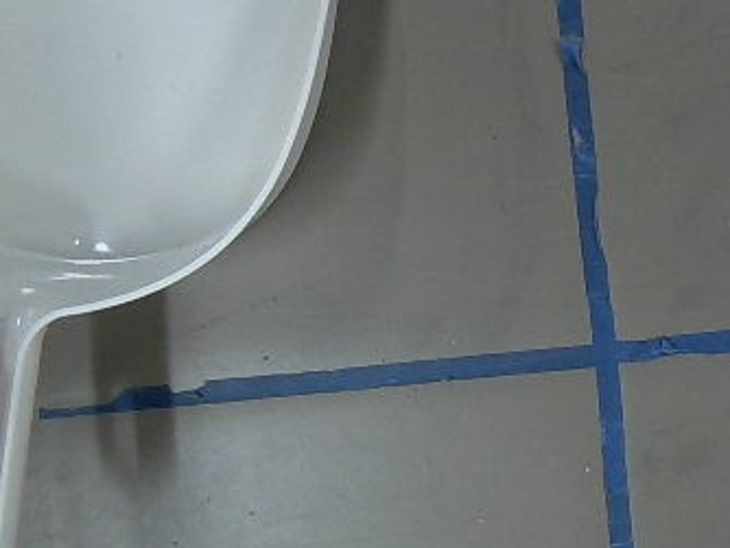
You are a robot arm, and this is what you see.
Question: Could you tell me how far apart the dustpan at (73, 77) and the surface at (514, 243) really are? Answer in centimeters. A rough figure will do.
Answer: Approx. 20 cm.

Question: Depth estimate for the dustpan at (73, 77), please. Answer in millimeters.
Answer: Approx. 451 mm.

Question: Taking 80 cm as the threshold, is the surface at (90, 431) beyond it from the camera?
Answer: No.

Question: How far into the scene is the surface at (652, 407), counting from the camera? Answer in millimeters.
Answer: Approx. 424 mm.

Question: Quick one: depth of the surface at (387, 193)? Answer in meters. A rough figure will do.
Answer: Approx. 0.44 m.

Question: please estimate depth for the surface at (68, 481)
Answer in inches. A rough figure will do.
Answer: Approx. 18 in.

